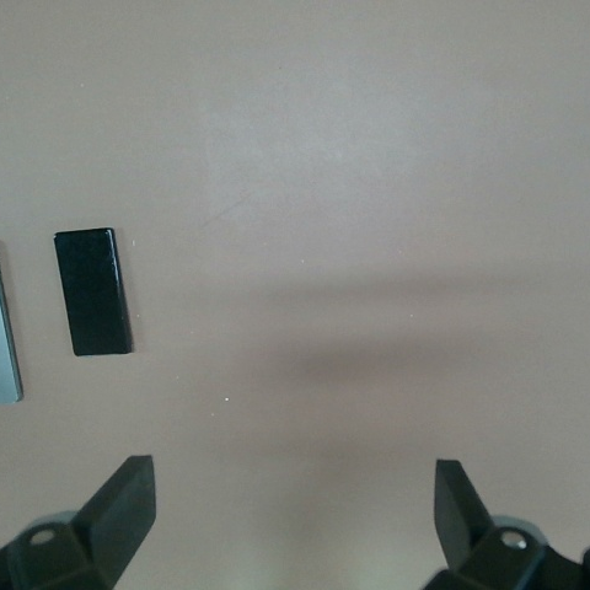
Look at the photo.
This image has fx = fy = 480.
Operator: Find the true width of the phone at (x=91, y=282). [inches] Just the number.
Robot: 2.9
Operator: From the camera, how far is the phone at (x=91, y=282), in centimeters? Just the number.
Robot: 58.5
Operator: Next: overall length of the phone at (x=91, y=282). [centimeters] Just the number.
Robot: 15.7
